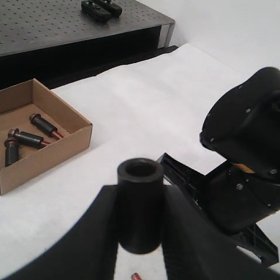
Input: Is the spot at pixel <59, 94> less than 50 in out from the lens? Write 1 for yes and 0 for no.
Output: 1
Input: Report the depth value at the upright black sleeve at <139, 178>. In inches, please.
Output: 4.1 in.
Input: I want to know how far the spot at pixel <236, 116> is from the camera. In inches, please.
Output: 7.8 in.
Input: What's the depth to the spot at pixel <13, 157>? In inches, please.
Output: 15.8 in.
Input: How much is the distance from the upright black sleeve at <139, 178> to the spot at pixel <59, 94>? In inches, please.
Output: 19.4 in.
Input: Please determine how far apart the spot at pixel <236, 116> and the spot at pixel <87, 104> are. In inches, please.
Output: 15.5 in.
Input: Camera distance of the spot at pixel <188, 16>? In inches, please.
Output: 33.0 in.
